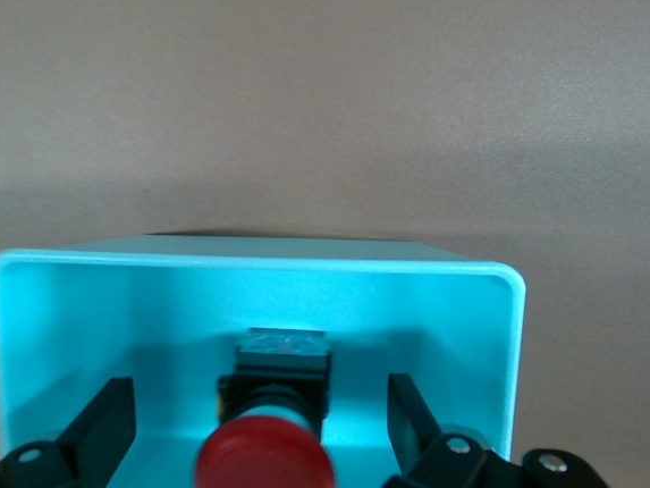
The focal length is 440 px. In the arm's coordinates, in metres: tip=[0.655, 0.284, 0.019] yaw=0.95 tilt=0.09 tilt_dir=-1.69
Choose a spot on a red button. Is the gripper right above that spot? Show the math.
Red button: at (266, 462)
Going straight down, the gripper lands at: (262, 386)
Error right in the image ~ 0.008 m
Error up in the image ~ 0.007 m (measured parallel to the ground, though from here the point appears below the landing spot)
Image right, in the arm's axes = (cos(yaw), sin(yaw)) = (cos(0.95), sin(0.95)) = (0.582, 0.813)
Image up, in the arm's axes = (-sin(yaw), cos(yaw)) = (-0.813, 0.582)
Move = error right * image right + error up * image up = 0.008 * (0.582, 0.813) + 0.007 * (-0.813, 0.582) = (-0.001, 0.011) m
New position = tip + move = (0.655, 0.284) + (-0.001, 0.011) = (0.654, 0.295) m
Distance to move = sqrt((-0.001)**2 + 0.011**2) = 0.011 m
Lined up (within 0.02 m)? 0.011 < 0.02, so yes
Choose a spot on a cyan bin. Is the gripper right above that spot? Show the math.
Cyan bin: at (253, 266)
Going straight down, the gripper lands at: (262, 386)
Error right in the image ~ 0.004 m
Error up in the image ~ 0.056 m
Image right, in the arm's axes = (cos(yaw), sin(yaw)) = (cos(0.95), sin(0.95)) = (0.582, 0.813)
Image up, in the arm's axes = (-sin(yaw), cos(yaw)) = (-0.813, 0.582)
Move = error right * image right + error up * image up = 0.004 * (0.582, 0.813) + 0.056 * (-0.813, 0.582) = (-0.043, 0.036) m
New position = tip + move = (0.655, 0.284) + (-0.043, 0.036) = (0.612, 0.320) m
Distance to move = sqrt((-0.043)**2 + 0.036**2) = 0.056 m
Lined up (within 0.02 m)? 0.056 >= 0.02, so no
